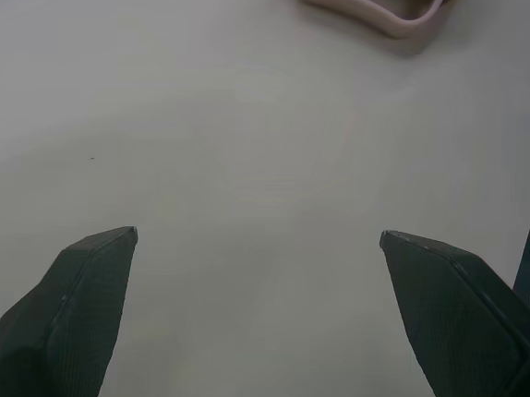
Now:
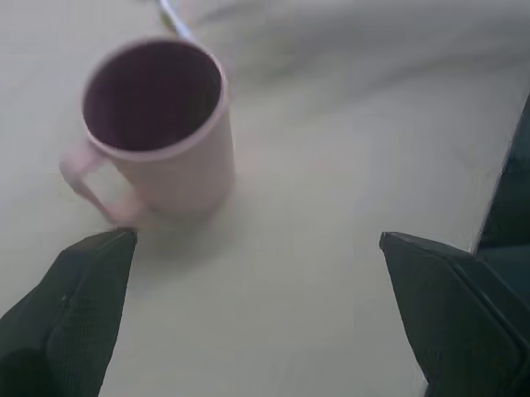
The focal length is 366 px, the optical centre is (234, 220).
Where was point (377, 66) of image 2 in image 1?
out of view
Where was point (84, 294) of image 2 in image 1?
on the gripper
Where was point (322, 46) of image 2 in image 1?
out of view
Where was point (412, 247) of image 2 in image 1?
on the gripper
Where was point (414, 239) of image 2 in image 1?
on the gripper
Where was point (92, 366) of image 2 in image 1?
on the gripper
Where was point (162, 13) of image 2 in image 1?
out of view
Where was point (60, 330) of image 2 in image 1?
on the gripper
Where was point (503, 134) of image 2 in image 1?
out of view
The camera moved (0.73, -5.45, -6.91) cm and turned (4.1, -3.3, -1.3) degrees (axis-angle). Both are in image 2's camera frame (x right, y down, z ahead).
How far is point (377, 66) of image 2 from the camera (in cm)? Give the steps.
Match in image 1: out of view, so can't triangulate
Depth by eye ≈ 30.6 cm
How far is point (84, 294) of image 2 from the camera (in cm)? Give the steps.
Match in image 1: it moves with the camera, so can't triangulate
Depth by eye ≈ 6.8 cm
